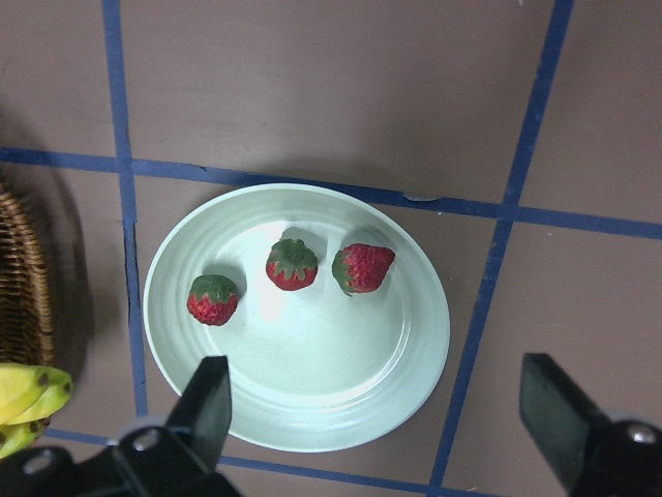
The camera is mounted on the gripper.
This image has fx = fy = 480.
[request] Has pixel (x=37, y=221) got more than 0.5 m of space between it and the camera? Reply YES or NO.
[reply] NO
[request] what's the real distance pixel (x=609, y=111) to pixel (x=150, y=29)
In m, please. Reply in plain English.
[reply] Between pixel (x=609, y=111) and pixel (x=150, y=29), the distance is 0.258 m.
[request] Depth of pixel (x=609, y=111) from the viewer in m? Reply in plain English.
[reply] Pixel (x=609, y=111) is at a depth of 0.265 m.
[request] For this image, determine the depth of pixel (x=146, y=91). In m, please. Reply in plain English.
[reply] From where the picture was taken, pixel (x=146, y=91) is about 0.282 m away.
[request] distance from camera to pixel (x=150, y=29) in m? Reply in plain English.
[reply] The camera sees pixel (x=150, y=29) at a depth of 0.268 m.
